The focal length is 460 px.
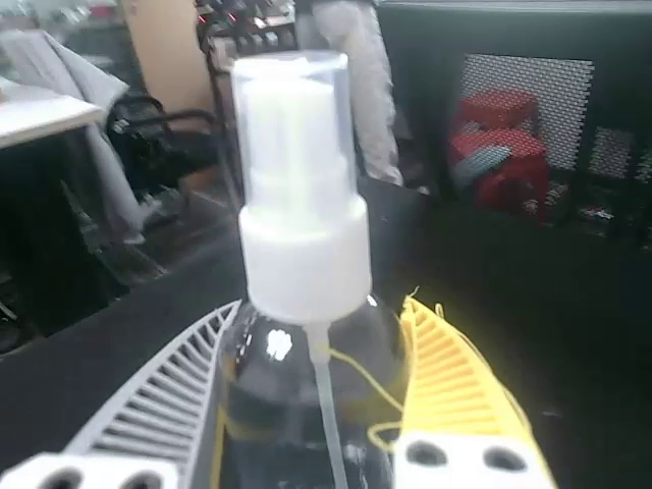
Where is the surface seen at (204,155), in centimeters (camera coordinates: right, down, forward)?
(-40.5, -30.9, 170.5)

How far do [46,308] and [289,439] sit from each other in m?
1.376

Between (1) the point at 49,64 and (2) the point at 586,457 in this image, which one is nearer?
(2) the point at 586,457

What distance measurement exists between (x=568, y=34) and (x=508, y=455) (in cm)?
30.9

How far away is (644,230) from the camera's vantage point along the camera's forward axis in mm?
364

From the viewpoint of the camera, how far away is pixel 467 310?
357 millimetres

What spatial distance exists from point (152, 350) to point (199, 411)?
0.301 m

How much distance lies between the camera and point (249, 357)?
0.099 meters

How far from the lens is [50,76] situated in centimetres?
131.2

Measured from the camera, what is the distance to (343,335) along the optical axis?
0.311ft

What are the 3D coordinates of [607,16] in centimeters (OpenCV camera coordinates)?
(17.3, -13.1, 27.3)

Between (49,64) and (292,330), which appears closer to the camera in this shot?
(292,330)

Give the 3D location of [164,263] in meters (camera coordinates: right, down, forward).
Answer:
(-0.509, 0.082, 1.576)

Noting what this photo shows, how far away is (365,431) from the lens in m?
0.097

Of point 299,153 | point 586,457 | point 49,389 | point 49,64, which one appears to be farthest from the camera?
point 49,64

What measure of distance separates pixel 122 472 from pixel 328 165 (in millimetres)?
58

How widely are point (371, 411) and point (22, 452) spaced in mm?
299

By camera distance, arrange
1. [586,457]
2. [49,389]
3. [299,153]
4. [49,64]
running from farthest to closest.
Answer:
1. [49,64]
2. [49,389]
3. [586,457]
4. [299,153]

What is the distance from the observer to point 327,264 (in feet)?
0.287

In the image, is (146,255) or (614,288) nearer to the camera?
(614,288)

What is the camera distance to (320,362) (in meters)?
0.094

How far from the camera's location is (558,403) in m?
0.275

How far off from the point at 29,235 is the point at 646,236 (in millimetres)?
1273
